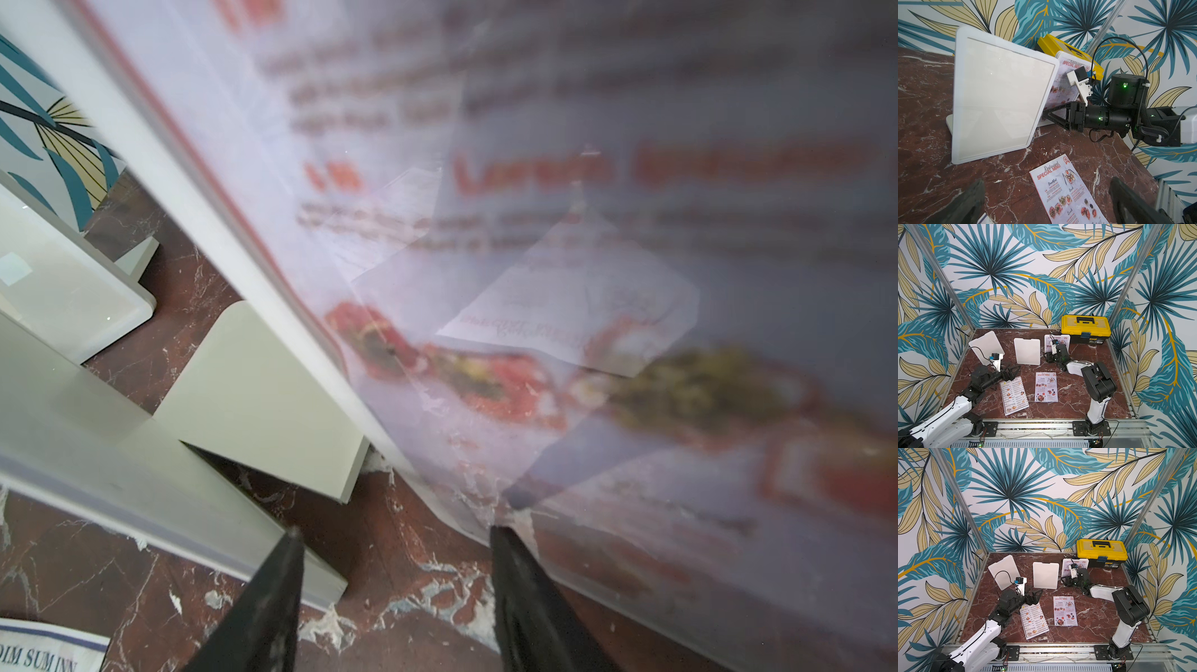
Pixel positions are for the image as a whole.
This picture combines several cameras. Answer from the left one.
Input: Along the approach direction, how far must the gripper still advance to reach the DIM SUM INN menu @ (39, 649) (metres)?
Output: 0.063 metres from the fingertips.
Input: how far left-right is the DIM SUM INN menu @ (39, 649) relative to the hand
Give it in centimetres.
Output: Roughly 22.2 centimetres to the left.
